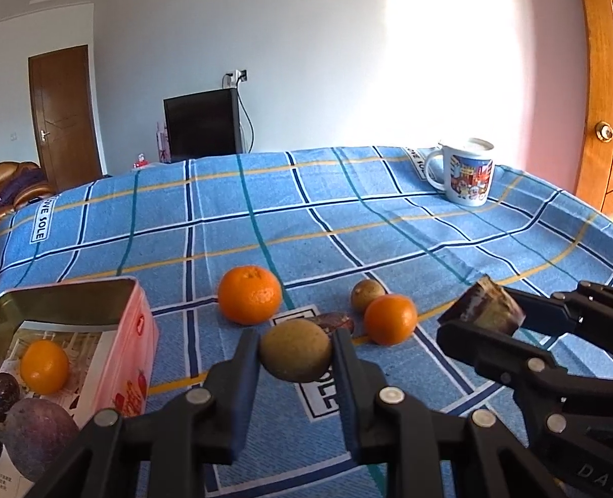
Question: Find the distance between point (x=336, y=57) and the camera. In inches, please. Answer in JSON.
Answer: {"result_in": 47.3}

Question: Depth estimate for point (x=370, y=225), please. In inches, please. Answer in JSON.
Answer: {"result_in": 14.3}

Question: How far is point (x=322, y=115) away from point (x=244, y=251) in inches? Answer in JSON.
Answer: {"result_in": 49.1}

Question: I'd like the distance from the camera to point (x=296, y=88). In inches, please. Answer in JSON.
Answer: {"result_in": 54.8}

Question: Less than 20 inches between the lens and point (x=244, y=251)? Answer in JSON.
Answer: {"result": true}

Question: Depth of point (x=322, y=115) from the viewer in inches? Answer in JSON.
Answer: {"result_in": 54.1}

